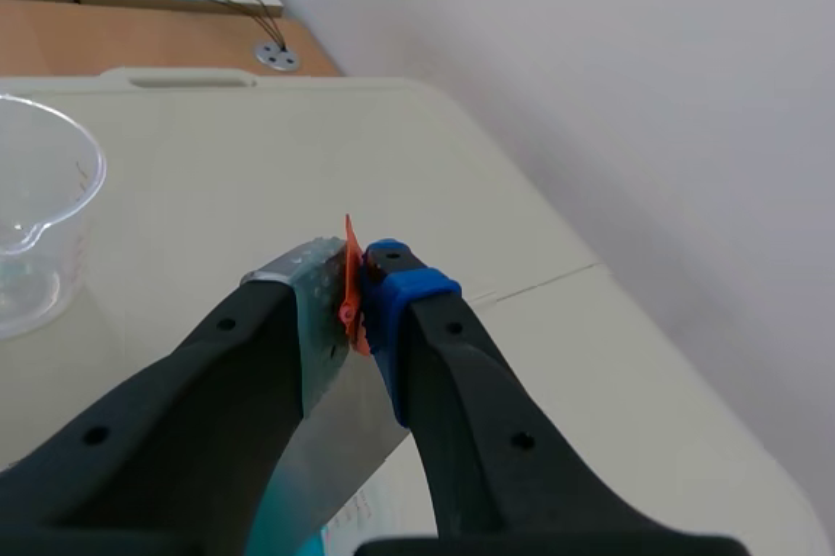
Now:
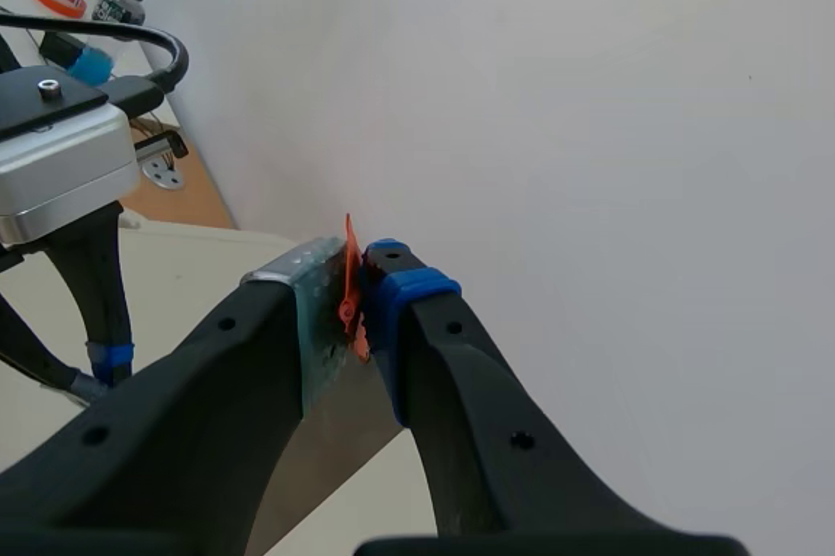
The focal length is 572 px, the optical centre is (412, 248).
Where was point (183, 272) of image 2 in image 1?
[311, 125]
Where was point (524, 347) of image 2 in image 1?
[721, 158]
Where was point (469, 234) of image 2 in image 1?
[631, 35]
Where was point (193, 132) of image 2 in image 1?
[298, 9]
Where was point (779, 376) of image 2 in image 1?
out of view
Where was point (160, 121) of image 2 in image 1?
[263, 2]
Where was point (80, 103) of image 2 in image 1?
moved
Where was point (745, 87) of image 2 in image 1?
out of view
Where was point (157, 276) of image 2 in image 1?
[284, 132]
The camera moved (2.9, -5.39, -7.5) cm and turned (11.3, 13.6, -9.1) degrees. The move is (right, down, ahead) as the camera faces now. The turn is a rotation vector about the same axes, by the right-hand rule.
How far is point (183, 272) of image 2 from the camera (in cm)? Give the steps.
Match in image 1: (311, 125)
Lens distortion: small
With the camera's turn undone = (311, 125) rotated by (-11.3, -13.6, 9.1) degrees = (180, 209)
Parallax in y = 209 - 272 = -63 px
Pixels from centre = 209 - 248 = -39 px
Depth = (focal length * move down - pixels from centre * move ahead) / parallax = (572 * (-5.39) - (-39) * (-7.5)) / (-63) = (-3083.08 - 292.5) / (-63) = -3375.58 / (-63) = 53.6 cm
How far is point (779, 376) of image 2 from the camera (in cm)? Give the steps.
Match in image 1: out of view, so can't triangulate
Depth ~ 53.2 cm
